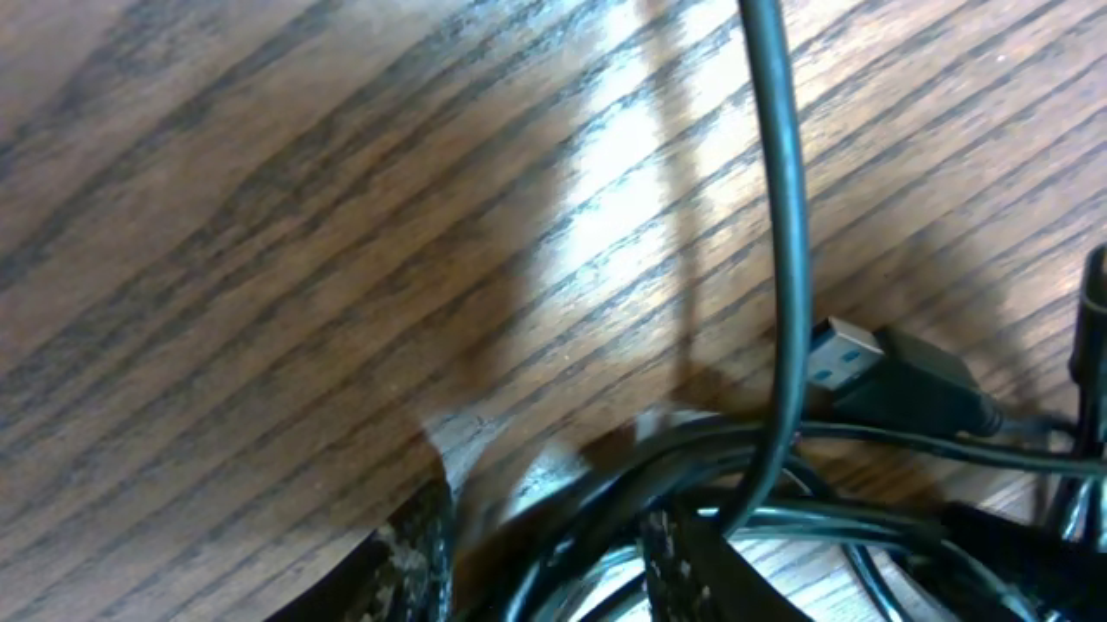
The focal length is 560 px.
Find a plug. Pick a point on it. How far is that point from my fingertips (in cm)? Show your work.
Where the fingertips would meet: pixel (549, 510), depth ≈ 9.5 cm
Plug: pixel (902, 386), depth ≈ 9.6 cm
Forward = object depth − fingertip depth = 9.6 − 9.5 = 0.1 cm
Right of the fingertips ≈ 6.1 cm
Down from the fingertips ≈ -2.1 cm
Distance = √(forward² + right² + down²) = √(0.1² + 6.1² + (-2.1)²) = 6.5 cm
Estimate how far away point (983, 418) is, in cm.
10.4
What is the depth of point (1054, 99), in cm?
9.4
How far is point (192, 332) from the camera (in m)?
0.08
